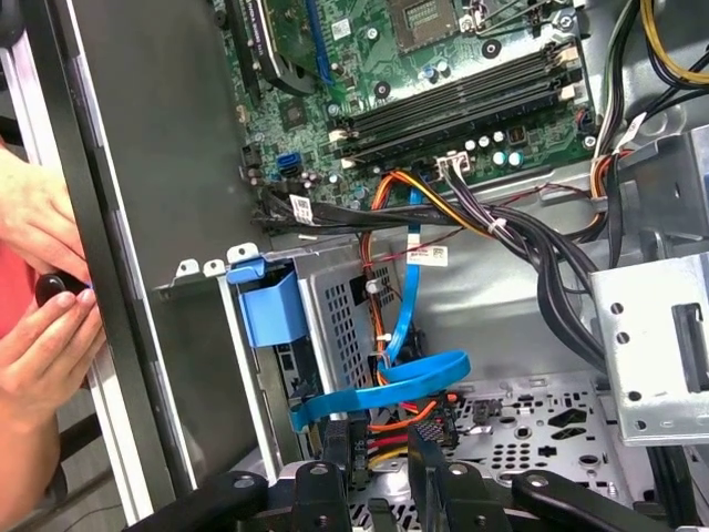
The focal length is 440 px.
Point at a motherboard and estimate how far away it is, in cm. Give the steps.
Location: (356, 89)
Opposite edges: (236, 104), (592, 104)
Span in the image = 592 - 236 = 356 px
Actual span ~ 25.6 cm
Depth = focal length * actual span / span in the image = 440 * 25.6 / 356 = 31.6 cm
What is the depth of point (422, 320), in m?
0.34
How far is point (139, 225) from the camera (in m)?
0.22
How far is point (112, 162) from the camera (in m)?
0.21
